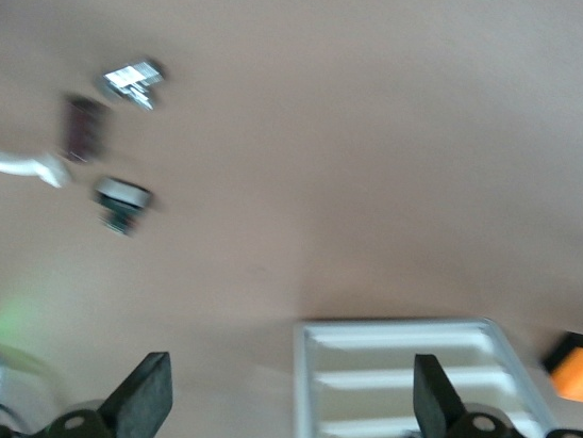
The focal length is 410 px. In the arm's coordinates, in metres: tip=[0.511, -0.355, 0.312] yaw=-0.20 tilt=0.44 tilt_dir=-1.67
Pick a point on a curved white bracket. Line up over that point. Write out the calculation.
Curved white bracket: pixel (12, 162)
Going straight down, the gripper lands at: (292, 130)
Offset right in the picture: about -0.298 m
Offset up in the picture: about -0.022 m
Picture right, in the arm's axes = (cos(yaw), sin(yaw)) = (cos(-0.20), sin(-0.20)) = (0.980, -0.199)
Picture up, in the arm's axes = (-sin(yaw), cos(yaw)) = (0.199, 0.980)
Move = offset right * picture right + offset up * picture up = -0.298 * (0.980, -0.199) + (-0.022) * (0.199, 0.980) = (-0.296, 0.038) m
New position = tip + move = (0.511, -0.355) + (-0.296, 0.038) = (0.215, -0.317) m
Length of the move = sqrt((-0.296)^2 + 0.038^2) = 0.298 m
Lined up already (within 0.02 m)? 0.298 >= 0.02, so no
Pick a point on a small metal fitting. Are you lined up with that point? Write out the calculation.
Small metal fitting: pixel (132, 79)
Going straight down, the gripper lands at: (292, 130)
Offset right in the picture: about -0.150 m
Offset up in the picture: about 0.060 m
Picture right, in the arm's axes = (cos(yaw), sin(yaw)) = (cos(-0.20), sin(-0.20)) = (0.980, -0.199)
Picture up, in the arm's axes = (-sin(yaw), cos(yaw)) = (0.199, 0.980)
Move = offset right * picture right + offset up * picture up = -0.150 * (0.980, -0.199) + 0.060 * (0.199, 0.980) = (-0.135, 0.089) m
New position = tip + move = (0.511, -0.355) + (-0.135, 0.089) = (0.376, -0.266) m
Length of the move = sqrt((-0.135)^2 + 0.089^2) = 0.162 m
Lined up (within 0.02 m)? 0.162 >= 0.02, so no
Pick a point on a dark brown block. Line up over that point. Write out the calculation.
Dark brown block: pixel (82, 125)
Going straight down, the gripper lands at: (292, 130)
Offset right in the picture: about -0.208 m
Offset up in the picture: about 0.019 m
Picture right, in the arm's axes = (cos(yaw), sin(yaw)) = (cos(-0.20), sin(-0.20)) = (0.980, -0.199)
Picture up, in the arm's axes = (-sin(yaw), cos(yaw)) = (0.199, 0.980)
Move = offset right * picture right + offset up * picture up = -0.208 * (0.980, -0.199) + 0.019 * (0.199, 0.980) = (-0.200, 0.060) m
New position = tip + move = (0.511, -0.355) + (-0.200, 0.060) = (0.311, -0.295) m
Length of the move = sqrt((-0.200)^2 + 0.060^2) = 0.209 m
Lined up already (within 0.02 m)? 0.209 >= 0.02, so no
